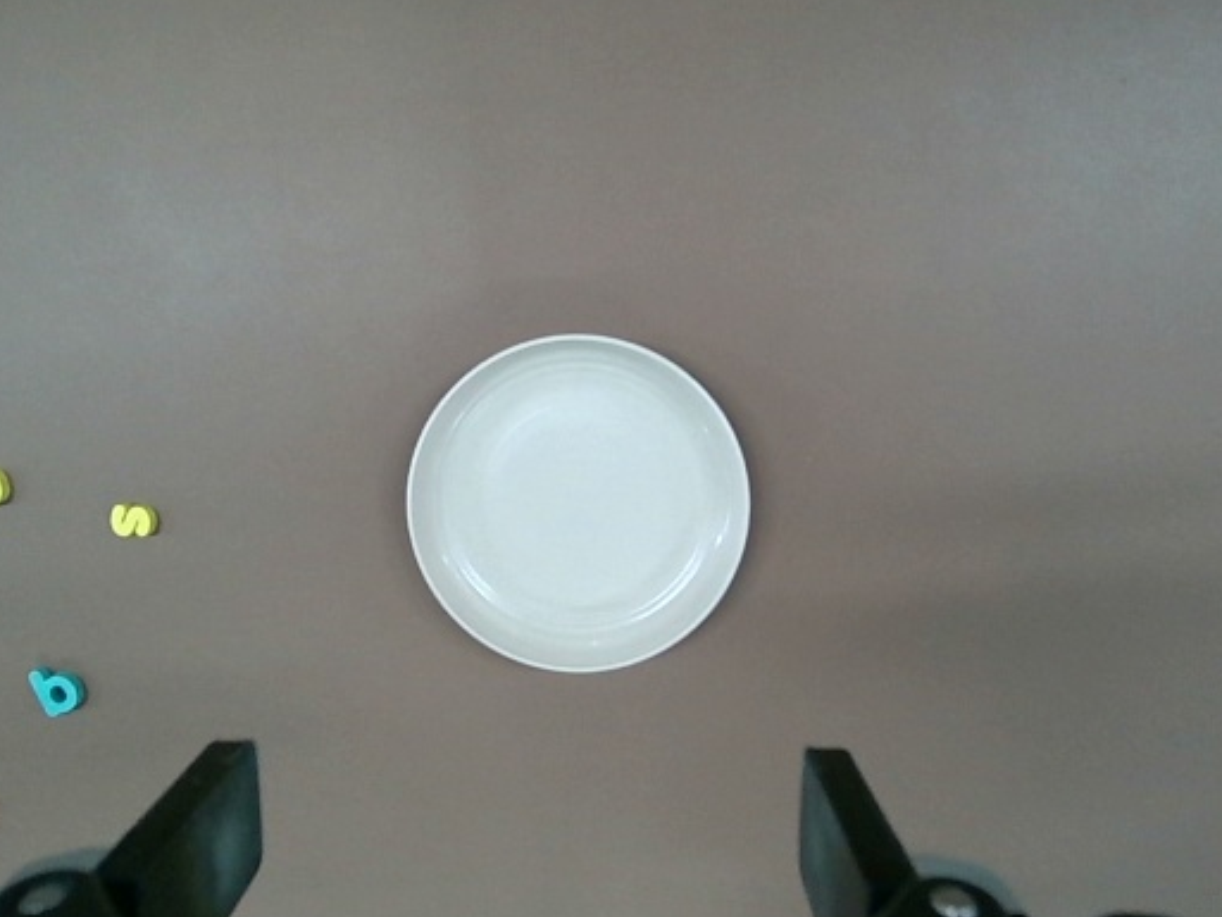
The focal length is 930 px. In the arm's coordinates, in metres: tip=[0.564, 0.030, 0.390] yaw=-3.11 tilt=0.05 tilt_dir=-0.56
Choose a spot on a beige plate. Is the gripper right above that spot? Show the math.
Beige plate: pixel (580, 503)
Going straight down, the gripper lands at: (602, 475)
Error right in the picture ≈ -0.014 m
Error up in the picture ≈ -0.018 m
Picture right, in the arm's axes = (cos(yaw), sin(yaw)) = (cos(-3.11), sin(-3.11)) = (-1.000, -0.032)
Picture up, in the arm's axes = (-sin(yaw), cos(yaw)) = (0.032, -1.000)
Move = error right × picture right + error up × picture up = -0.014 × (-1.000, -0.032) + (-0.018) × (0.032, -1.000) = (0.013, 0.018) m
New position = tip + move = (0.564, 0.030) + (0.013, 0.018) = (0.577, 0.048) m
Distance to move = √(0.013² + 0.018²) = 0.022 m
Lined up (within 0.02 m)? 0.022 ≥ 0.02, so no
